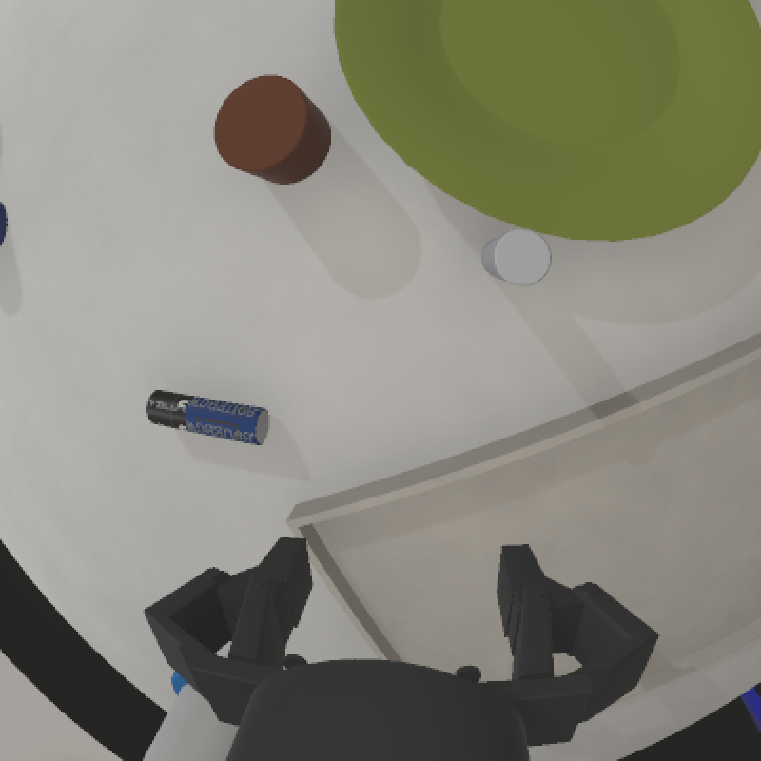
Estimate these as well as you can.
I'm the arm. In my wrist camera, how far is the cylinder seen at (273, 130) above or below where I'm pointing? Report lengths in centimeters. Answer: up: 15.1 cm
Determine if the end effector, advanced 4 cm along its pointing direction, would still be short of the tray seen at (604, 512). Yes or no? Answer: yes
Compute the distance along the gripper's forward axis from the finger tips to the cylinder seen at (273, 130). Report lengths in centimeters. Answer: ~3.9 cm
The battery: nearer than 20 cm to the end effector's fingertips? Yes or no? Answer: yes
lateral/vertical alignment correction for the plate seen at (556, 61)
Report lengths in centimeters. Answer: right: 6.5 cm and up: 19.4 cm
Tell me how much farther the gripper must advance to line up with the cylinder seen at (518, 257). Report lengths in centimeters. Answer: ~1.8 cm
